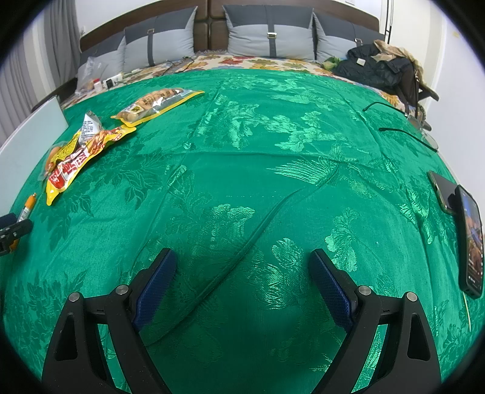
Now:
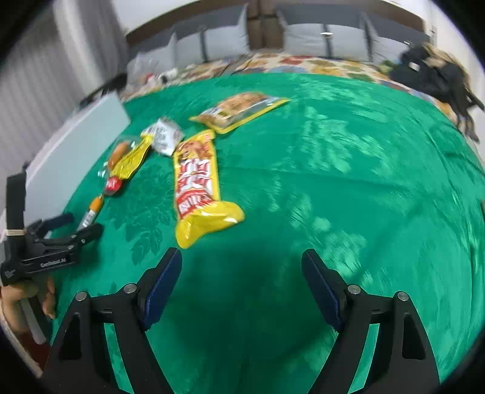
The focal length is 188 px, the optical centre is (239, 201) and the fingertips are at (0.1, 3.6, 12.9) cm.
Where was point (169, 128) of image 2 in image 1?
[95, 122]
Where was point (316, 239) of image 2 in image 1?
[194, 212]
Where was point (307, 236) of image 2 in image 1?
[185, 210]
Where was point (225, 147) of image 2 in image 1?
[133, 139]
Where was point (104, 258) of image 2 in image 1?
[32, 249]
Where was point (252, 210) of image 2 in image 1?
[139, 190]
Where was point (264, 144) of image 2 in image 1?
[167, 131]
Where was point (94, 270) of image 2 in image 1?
[25, 261]
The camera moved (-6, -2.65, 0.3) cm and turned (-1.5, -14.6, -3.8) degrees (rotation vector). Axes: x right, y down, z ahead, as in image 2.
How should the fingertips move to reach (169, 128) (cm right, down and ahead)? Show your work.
In image 1: (95, 122)
Lens distortion: too large to triangulate
Estimated depth ≈ 23.9 cm
Right of the camera ≈ -9.9 cm
Down from the camera ≈ -10.2 cm
From the fingertips = (right, down, depth) - fingertips = (-9.9, -10.2, 23.9) - (0.1, 3.6, 12.9) = (-10.0, -13.8, 11.0) cm
Between the fingers? no
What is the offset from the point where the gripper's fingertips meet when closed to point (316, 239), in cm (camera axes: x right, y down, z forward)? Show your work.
In image 1: (194, 212)
Lens distortion: too large to triangulate
Estimated depth ≈ 14.0 cm
Right of the camera ≈ 6.2 cm
Down from the camera ≈ 3.1 cm
From the fingertips = (right, down, depth) - fingertips = (6.2, 3.1, 14.0) - (0.1, 3.6, 12.9) = (6.1, -0.5, 1.1) cm
Between the fingers? no
